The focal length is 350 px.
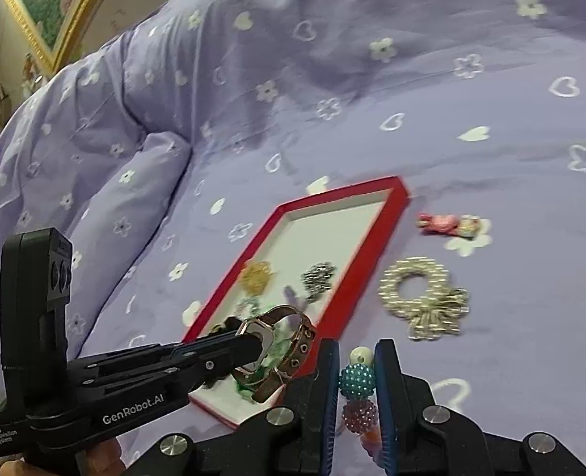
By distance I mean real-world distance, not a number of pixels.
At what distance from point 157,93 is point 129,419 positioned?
2.899ft

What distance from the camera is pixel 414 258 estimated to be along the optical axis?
283 mm

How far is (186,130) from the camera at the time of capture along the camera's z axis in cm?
87.0

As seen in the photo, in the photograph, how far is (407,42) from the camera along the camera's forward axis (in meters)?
0.47

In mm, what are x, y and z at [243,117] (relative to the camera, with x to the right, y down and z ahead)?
(-108, -248, 691)

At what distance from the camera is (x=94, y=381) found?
15.2 cm

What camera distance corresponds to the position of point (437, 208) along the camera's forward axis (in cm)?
32.0

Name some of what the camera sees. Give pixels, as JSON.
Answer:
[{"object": "bead bracelet", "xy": [357, 379]}]

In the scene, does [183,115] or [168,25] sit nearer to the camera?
[168,25]

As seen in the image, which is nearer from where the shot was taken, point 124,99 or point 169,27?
point 169,27

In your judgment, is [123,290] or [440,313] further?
[123,290]

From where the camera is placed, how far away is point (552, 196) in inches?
9.21

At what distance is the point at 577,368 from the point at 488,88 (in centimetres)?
37.7

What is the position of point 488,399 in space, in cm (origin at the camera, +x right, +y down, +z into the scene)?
(11.3, 9.6, 16.6)

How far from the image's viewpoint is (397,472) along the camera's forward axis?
0.06 m

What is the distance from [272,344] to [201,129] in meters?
0.73

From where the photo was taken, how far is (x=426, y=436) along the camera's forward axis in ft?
0.23

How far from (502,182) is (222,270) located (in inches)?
15.21
